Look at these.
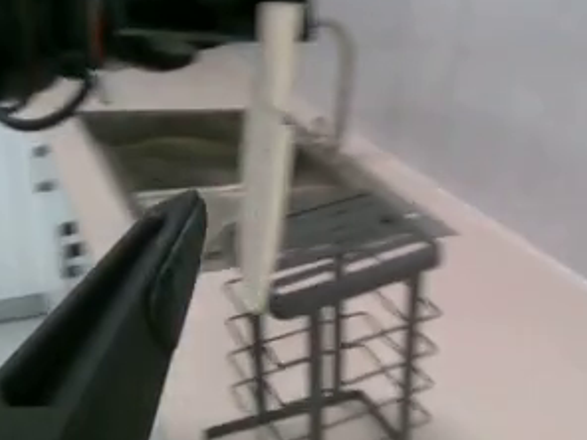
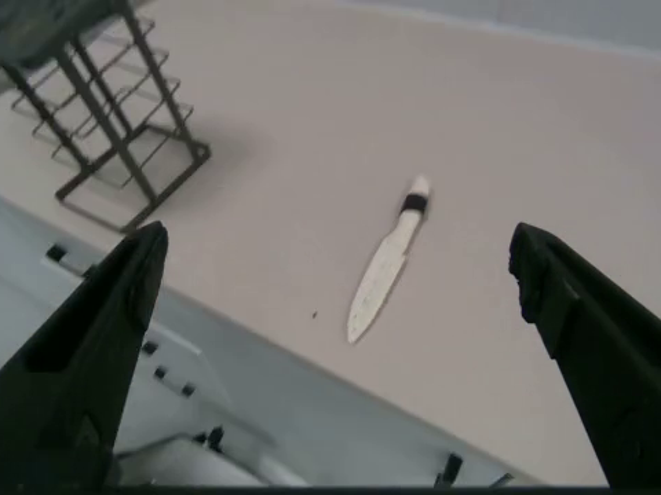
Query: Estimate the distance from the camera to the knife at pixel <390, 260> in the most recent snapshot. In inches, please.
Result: 15.1 inches
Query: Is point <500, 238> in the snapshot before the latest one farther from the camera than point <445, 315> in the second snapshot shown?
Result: yes
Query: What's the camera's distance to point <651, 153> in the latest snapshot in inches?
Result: 17.1 inches
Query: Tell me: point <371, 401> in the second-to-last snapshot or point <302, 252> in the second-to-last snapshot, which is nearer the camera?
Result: point <302, 252> in the second-to-last snapshot
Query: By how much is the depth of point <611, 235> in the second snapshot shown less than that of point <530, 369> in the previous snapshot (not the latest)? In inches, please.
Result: 7.4 inches
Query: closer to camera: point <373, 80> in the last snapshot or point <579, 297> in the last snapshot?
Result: point <579, 297> in the last snapshot
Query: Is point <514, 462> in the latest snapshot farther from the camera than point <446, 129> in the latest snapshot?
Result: no
